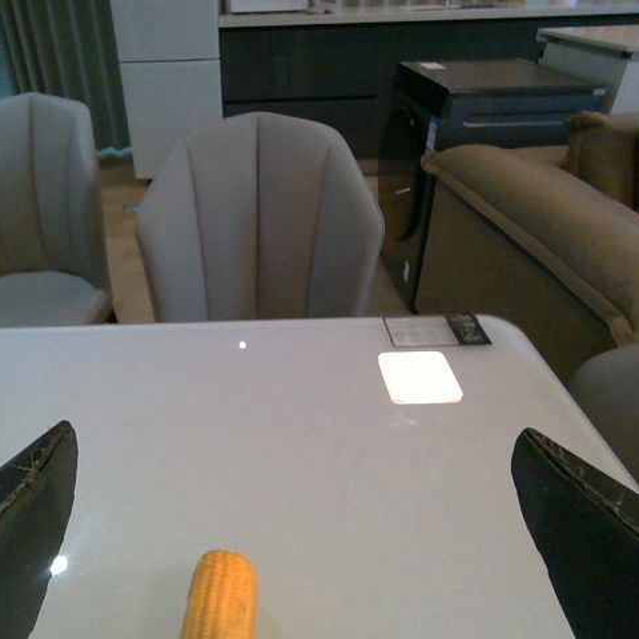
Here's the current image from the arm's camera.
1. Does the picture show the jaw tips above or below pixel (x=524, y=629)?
above
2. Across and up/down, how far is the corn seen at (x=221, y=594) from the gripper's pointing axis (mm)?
29 left, 276 down
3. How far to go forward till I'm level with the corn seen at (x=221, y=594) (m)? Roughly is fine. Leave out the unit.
0.15
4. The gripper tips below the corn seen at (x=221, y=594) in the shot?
no
